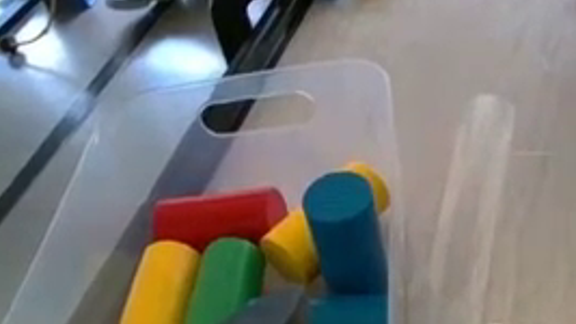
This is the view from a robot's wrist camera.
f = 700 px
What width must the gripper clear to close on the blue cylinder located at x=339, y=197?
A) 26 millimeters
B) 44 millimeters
A) 26 millimeters
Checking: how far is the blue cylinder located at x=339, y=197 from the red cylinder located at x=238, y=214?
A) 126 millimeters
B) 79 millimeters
B) 79 millimeters
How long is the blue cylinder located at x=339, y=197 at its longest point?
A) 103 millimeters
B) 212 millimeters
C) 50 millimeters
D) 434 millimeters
C) 50 millimeters
